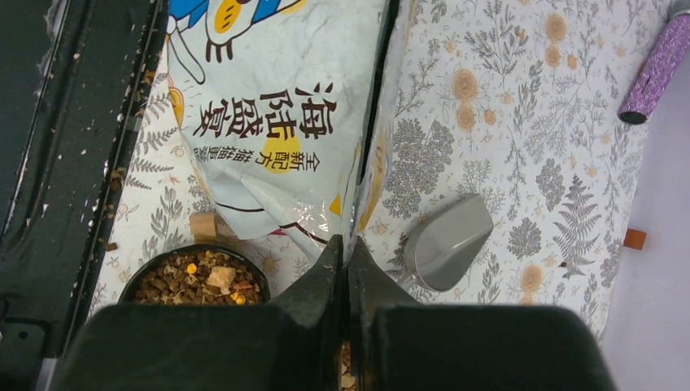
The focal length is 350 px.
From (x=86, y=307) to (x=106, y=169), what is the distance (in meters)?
0.128

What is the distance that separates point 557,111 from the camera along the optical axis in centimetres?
50.6

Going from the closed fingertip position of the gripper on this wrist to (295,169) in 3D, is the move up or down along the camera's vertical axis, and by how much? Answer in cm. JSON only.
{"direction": "up", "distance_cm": 3.3}

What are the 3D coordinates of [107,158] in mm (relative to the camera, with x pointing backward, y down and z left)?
(-321, -38, 222)

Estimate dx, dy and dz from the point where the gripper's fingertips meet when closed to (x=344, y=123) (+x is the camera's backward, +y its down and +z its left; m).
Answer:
(-0.009, -0.052, 0.001)

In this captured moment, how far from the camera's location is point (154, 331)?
33mm

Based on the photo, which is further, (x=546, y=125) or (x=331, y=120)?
(x=546, y=125)

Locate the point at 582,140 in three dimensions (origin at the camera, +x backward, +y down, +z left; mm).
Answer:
(-525, -89, -352)

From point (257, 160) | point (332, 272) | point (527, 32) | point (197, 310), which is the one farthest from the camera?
point (527, 32)

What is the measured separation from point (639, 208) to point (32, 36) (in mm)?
813

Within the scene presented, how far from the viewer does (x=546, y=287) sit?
0.515 m

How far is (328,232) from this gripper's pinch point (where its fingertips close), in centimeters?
1.4

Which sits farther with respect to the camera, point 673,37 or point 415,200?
point 673,37

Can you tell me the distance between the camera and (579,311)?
542mm

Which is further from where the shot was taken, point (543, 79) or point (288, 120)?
point (543, 79)

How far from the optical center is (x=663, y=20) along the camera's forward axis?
574mm

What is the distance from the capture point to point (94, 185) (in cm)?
31.8

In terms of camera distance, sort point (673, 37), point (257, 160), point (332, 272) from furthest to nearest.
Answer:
point (673, 37) > point (257, 160) > point (332, 272)

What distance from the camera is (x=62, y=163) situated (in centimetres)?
30.9

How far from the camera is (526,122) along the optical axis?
487 mm

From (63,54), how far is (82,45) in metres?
0.017

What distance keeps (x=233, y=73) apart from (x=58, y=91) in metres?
0.228

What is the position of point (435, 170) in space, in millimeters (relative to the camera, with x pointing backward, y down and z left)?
(-441, -36, -109)

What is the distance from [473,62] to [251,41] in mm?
358

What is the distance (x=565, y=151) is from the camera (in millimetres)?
515

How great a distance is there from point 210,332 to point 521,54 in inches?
21.81

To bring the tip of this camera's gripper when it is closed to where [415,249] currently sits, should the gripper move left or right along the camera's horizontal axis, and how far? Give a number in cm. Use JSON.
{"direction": "right", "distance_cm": 7.3}
